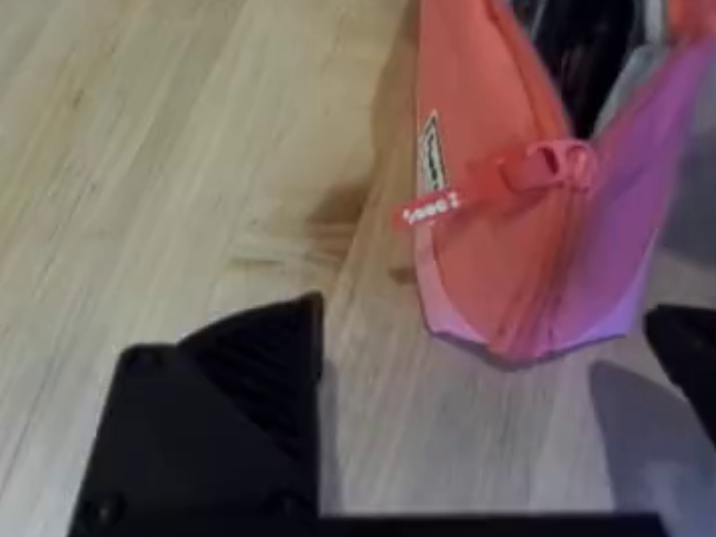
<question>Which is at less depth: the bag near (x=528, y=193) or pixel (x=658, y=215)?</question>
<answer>the bag near (x=528, y=193)</answer>
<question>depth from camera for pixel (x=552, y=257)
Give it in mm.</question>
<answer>223mm</answer>
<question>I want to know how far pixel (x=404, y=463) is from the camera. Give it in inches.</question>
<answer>10.5in</answer>
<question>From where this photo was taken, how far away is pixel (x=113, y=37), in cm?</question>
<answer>35.0cm</answer>
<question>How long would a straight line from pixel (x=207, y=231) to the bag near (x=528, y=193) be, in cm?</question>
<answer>14.7cm</answer>
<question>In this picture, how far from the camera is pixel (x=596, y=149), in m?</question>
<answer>0.212m</answer>
